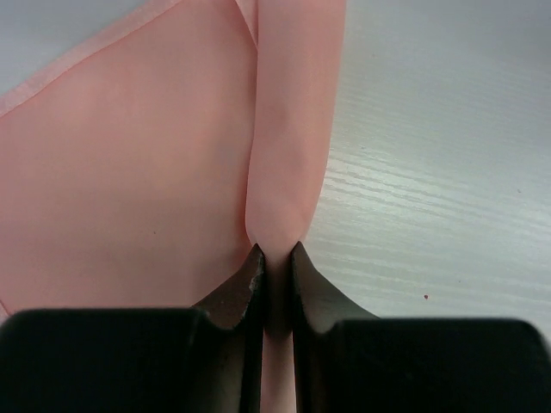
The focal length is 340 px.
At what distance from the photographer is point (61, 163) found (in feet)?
0.503

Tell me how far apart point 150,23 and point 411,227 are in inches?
6.23

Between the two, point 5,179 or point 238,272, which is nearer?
point 238,272

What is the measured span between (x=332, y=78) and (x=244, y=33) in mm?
48

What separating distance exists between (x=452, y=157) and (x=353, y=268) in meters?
0.074

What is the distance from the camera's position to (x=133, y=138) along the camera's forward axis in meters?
0.156

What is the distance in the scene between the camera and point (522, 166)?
0.169 m

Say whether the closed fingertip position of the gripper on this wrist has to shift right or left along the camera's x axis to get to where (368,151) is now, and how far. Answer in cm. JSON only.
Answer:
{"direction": "right", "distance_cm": 4.5}

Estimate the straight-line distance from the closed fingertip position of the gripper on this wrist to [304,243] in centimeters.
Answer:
1.7

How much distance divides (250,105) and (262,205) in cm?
5.0

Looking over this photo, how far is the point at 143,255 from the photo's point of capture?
15.5 cm

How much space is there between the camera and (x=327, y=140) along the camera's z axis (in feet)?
0.511

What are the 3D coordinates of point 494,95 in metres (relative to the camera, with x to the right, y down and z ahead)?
(0.108, -0.057, 0.169)

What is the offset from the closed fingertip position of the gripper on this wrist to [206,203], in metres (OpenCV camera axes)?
(-0.033, -0.021, 0.008)

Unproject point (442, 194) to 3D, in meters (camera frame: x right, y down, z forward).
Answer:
(0.080, -0.007, 0.166)

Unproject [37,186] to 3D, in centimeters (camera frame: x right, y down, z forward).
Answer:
(-11.1, -1.0, 15.2)

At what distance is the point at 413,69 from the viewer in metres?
0.166

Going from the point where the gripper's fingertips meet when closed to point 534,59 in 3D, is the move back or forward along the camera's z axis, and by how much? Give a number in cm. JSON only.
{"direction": "forward", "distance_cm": 2.1}

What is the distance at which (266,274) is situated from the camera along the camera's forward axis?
0.428ft

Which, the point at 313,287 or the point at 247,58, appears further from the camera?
the point at 247,58

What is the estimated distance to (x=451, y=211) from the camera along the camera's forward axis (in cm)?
16.6

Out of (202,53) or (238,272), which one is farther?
(202,53)

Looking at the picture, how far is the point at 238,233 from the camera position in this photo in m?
0.158

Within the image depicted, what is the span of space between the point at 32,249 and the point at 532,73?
25.8 cm
